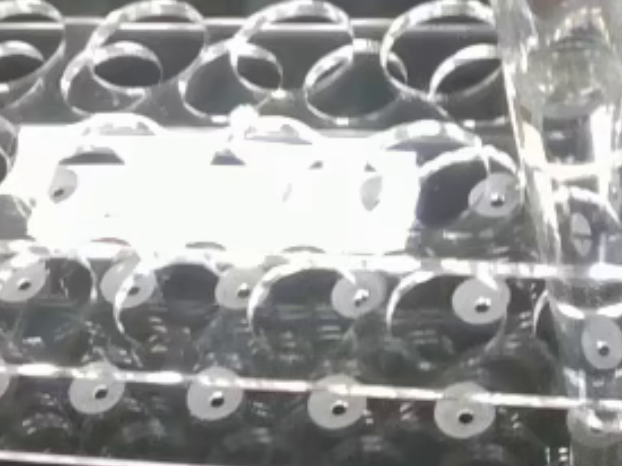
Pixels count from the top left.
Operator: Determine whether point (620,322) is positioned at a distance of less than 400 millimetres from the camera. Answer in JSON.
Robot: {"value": true}
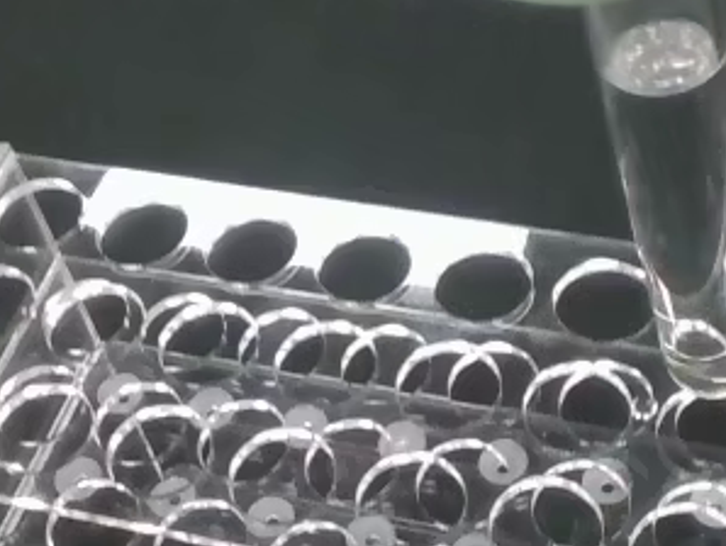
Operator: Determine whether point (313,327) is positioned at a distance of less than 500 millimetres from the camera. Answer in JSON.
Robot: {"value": true}
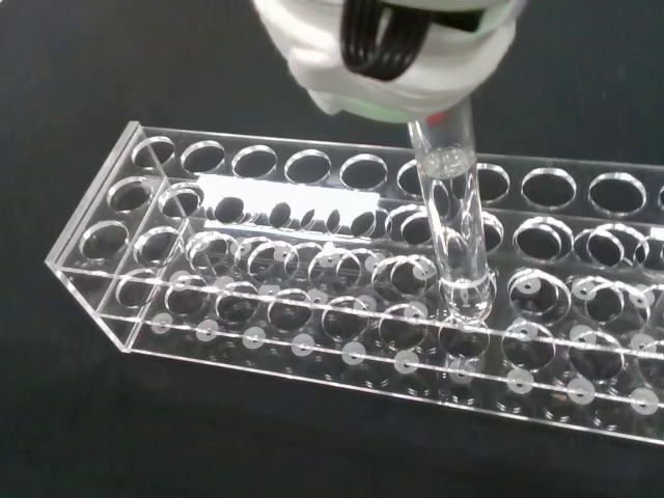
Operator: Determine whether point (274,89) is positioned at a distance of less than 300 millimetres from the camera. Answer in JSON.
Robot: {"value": false}
